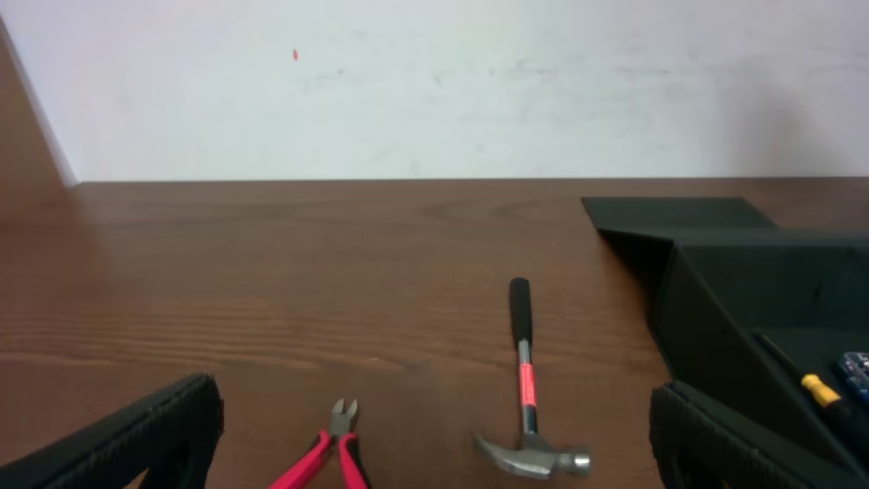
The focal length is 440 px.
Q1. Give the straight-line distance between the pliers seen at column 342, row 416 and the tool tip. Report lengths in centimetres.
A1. It measures 21cm.

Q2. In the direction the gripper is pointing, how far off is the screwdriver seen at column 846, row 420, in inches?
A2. Close to 5in.

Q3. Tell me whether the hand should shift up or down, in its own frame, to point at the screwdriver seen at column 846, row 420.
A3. It's down.

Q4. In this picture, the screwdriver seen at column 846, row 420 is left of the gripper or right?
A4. Pretty sure it's right.

